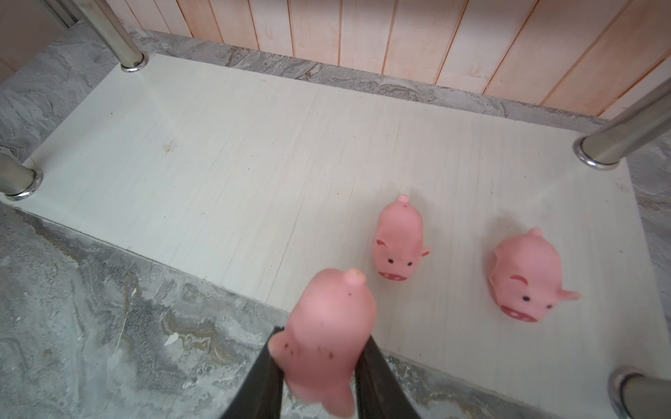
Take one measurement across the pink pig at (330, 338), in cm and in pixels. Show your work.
Actual size ≈ 2.6 cm
Edge pixels: (285, 327), (363, 346)
Size in pixels = √((363 − 285)² + (346 − 327)²) = 80 px
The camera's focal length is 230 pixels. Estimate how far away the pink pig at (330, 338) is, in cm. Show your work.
Depth = focal length × actual size / size in pixels = 230 × 2.6 / 80 = 7.5 cm
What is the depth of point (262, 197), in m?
0.195
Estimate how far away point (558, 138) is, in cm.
19.9
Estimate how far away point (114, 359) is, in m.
0.210
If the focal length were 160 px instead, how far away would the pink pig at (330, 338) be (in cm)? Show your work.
Depth = focal length × actual size / size in pixels = 160 × 2.6 / 80 = 5.2 cm
